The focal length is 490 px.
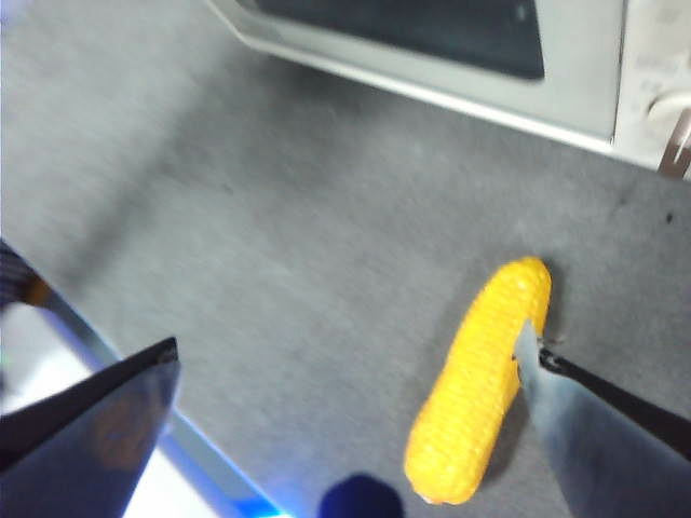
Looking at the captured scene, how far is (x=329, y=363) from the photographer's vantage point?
1.006 ft

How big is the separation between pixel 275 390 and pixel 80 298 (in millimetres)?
210

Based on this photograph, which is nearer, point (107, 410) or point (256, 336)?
point (107, 410)

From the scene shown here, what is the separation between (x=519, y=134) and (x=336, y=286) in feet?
0.490

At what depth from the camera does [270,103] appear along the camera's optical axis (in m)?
0.392

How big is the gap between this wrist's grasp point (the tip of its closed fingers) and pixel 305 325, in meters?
0.191

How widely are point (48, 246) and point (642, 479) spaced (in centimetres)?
49.5

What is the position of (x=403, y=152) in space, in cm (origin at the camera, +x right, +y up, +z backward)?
(3.3, 7.1, -32.9)

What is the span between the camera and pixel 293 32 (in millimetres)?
335

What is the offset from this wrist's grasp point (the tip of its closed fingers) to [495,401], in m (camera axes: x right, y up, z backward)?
(0.068, -0.044, -0.101)

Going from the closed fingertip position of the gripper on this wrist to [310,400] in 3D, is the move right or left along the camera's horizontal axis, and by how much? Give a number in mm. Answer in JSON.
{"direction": "left", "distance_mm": 27}

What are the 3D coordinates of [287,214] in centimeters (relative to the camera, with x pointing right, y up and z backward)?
(-4.8, 3.1, -35.2)

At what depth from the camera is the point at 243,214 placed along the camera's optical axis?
0.369 metres

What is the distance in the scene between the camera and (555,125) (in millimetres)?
255

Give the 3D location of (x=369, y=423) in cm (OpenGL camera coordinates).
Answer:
(0.9, -9.8, -28.7)

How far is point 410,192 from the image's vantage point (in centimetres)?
31.8

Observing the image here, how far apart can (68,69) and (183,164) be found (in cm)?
23.3

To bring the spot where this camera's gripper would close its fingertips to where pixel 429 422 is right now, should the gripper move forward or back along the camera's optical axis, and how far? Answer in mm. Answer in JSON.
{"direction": "forward", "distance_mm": 107}

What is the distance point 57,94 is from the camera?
518 mm

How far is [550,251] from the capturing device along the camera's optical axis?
274 mm

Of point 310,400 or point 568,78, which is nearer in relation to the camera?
point 568,78

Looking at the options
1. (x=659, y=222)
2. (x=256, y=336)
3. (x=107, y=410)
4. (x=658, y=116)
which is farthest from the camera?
(x=256, y=336)

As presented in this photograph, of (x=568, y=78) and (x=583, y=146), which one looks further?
(x=583, y=146)

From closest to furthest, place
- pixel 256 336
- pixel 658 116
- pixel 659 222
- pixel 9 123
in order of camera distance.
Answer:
1. pixel 658 116
2. pixel 659 222
3. pixel 256 336
4. pixel 9 123

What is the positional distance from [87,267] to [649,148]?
16.40 inches

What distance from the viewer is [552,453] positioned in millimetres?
111

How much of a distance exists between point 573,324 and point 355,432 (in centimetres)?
13.7
